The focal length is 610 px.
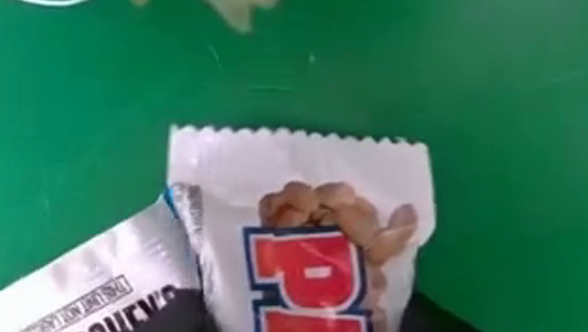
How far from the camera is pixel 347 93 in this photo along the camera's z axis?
0.10 meters

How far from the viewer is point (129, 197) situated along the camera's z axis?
0.11 meters

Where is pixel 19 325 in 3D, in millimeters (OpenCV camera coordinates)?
(-52, 30, 109)

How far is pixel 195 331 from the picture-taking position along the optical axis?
0.285 feet

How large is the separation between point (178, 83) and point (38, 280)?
0.04 metres

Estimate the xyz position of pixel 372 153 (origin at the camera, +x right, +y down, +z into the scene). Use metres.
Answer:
(0.012, -0.002, 0.095)

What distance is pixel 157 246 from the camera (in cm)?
10.5

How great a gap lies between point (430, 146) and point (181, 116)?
0.136 feet

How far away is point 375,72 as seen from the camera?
10.0 cm

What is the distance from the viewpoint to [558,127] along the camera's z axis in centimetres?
9.7

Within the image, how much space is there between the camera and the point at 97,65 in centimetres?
10.6

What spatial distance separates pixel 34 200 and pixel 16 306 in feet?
0.07

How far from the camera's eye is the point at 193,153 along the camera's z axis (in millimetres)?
96

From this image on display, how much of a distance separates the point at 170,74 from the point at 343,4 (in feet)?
0.10

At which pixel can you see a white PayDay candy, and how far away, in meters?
[317,280], 0.090 meters
